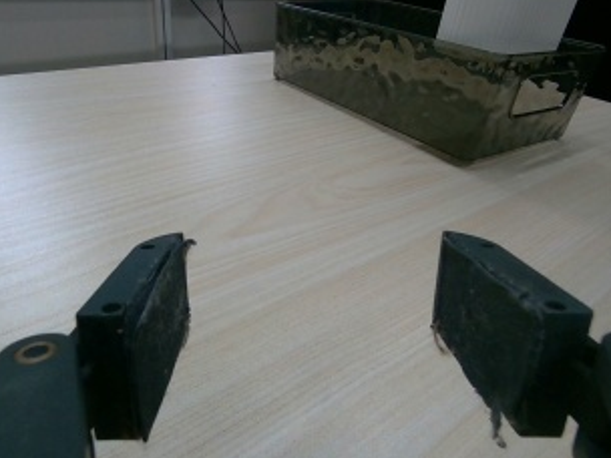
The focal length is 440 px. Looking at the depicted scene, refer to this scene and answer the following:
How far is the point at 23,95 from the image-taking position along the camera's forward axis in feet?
1.381

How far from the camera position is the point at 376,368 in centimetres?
17.6

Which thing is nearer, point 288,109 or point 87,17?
point 288,109

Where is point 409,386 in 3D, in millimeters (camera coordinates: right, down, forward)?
(40, 61, 170)

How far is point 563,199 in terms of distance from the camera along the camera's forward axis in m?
0.324

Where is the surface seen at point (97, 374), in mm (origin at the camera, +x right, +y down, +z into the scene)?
(-31, 22, 63)

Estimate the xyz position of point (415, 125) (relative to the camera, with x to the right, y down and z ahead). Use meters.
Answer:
(0.095, -0.091, 0.390)

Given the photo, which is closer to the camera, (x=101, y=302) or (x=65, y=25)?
(x=101, y=302)

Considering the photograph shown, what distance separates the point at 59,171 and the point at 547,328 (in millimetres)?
309

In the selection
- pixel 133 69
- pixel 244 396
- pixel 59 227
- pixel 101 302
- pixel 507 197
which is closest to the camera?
pixel 101 302

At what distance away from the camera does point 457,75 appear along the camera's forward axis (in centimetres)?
34.2

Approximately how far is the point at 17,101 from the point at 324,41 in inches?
12.16

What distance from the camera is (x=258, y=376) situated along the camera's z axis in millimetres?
165

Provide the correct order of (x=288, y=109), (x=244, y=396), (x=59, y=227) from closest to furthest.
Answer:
(x=244, y=396), (x=59, y=227), (x=288, y=109)

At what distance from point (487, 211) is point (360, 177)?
0.293ft

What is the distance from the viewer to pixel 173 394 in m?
0.155

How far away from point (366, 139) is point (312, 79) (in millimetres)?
128

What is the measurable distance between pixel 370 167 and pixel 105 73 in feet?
1.199

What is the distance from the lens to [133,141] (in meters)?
0.345

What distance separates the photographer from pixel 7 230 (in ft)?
0.746

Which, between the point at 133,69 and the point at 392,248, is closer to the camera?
the point at 392,248

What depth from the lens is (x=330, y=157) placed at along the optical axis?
1.159ft

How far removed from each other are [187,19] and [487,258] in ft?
5.608
